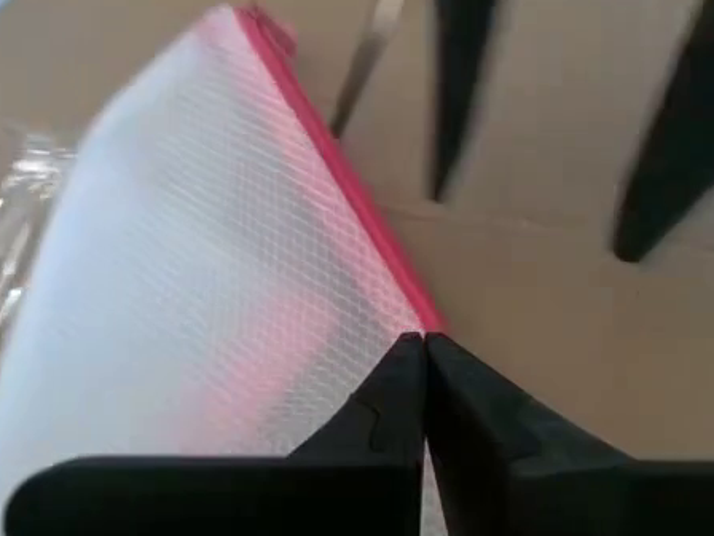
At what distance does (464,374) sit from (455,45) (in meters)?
0.073

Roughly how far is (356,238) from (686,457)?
12.6cm

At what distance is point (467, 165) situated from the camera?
0.217 meters

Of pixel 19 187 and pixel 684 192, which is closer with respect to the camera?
pixel 684 192

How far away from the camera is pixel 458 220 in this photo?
20.8 centimetres

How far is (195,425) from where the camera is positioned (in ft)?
0.588

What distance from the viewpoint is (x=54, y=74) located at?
0.309 metres

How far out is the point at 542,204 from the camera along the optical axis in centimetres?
20.1

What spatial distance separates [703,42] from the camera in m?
0.119

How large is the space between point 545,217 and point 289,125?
0.105 m

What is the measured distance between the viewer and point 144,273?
0.204m

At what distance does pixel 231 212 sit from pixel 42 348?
95 millimetres

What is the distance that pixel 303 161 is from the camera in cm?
19.4

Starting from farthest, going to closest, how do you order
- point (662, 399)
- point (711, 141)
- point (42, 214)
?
point (42, 214) > point (662, 399) > point (711, 141)

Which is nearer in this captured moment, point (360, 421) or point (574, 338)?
point (360, 421)

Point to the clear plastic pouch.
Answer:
(193, 284)

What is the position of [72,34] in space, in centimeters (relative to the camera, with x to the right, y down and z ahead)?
(-17.5, -14.4, 31.9)

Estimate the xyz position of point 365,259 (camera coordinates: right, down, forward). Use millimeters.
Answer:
(3, -3, 176)
